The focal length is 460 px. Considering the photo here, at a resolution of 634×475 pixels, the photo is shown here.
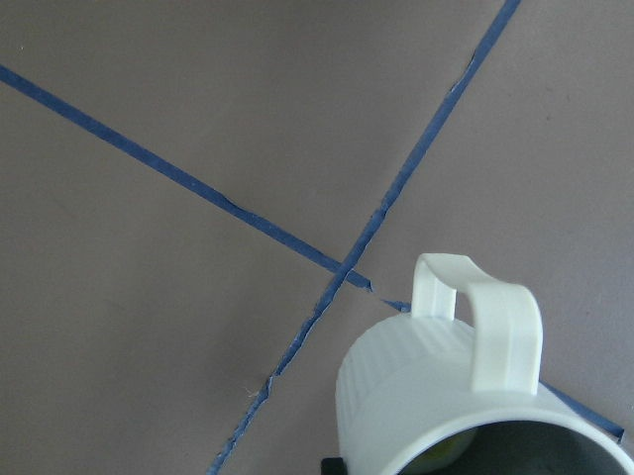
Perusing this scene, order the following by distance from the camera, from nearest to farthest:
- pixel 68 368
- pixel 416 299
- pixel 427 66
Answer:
pixel 416 299, pixel 427 66, pixel 68 368

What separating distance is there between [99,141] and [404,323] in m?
0.26

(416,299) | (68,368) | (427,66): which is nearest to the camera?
(416,299)

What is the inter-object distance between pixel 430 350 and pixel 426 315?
0.114ft

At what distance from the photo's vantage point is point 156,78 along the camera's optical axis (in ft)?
1.08

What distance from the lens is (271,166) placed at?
34.7 centimetres

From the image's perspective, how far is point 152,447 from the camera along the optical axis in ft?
1.26

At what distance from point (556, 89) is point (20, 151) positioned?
40.0 centimetres

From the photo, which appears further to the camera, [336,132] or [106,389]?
[106,389]

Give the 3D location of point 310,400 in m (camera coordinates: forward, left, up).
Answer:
(0.387, 0.006, -0.135)

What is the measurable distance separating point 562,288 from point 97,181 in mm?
379

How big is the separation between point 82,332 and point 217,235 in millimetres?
132

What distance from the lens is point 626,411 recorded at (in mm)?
414

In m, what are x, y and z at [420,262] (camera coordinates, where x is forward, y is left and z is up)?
(0.205, -0.046, -0.010)

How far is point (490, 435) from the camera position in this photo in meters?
0.18

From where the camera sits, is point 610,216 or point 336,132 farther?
point 610,216

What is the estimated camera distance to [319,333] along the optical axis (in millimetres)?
376

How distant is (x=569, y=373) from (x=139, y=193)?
388 mm

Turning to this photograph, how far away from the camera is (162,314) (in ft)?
1.19

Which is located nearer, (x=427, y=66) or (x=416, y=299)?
(x=416, y=299)

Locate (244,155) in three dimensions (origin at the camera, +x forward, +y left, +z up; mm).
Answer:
(343, 55, 63)

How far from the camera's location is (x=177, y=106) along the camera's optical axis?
333 millimetres

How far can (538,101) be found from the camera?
35.3 centimetres
